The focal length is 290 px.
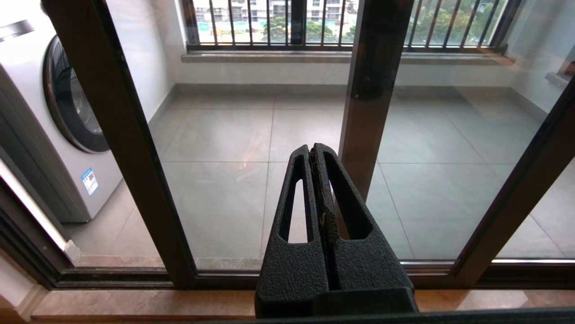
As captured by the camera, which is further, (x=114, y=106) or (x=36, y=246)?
(x=36, y=246)

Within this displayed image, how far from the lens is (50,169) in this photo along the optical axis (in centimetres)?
103.2

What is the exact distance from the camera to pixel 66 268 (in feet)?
3.45

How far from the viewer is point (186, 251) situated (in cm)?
89.9

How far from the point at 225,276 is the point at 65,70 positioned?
2.945 feet

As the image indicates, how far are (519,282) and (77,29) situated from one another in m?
1.47

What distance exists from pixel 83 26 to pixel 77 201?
92.6cm

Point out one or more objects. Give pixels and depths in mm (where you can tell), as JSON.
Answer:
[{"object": "pane", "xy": [224, 198]}, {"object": "wooden sill", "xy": [134, 301], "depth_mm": 988}]

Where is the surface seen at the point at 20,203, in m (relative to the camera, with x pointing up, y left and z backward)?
(-0.117, 0.798, -0.851)

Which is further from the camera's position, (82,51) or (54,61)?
(54,61)

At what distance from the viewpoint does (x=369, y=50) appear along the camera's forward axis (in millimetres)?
492

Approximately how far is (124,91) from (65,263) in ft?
2.82

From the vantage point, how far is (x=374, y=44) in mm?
485

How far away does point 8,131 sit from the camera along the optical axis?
0.93 metres

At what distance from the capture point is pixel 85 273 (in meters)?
1.04

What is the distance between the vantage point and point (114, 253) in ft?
3.73

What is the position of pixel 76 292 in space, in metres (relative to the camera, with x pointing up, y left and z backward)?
(-0.449, 0.747, -1.003)
